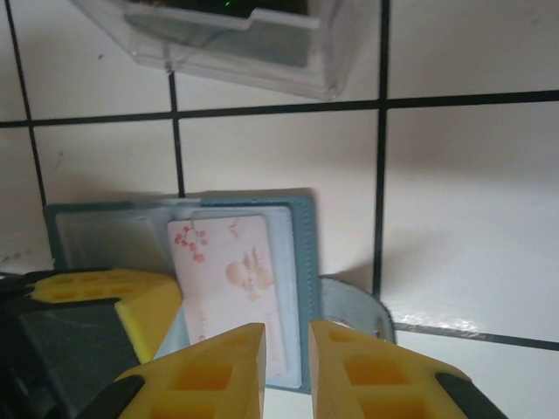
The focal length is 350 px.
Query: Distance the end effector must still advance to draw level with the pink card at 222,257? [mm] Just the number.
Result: 79
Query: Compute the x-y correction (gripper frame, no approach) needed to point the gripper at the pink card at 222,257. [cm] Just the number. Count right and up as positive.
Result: [-3.1, -2.6]
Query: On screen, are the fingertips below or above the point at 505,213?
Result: below
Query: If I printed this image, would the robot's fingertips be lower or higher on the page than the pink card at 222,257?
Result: lower
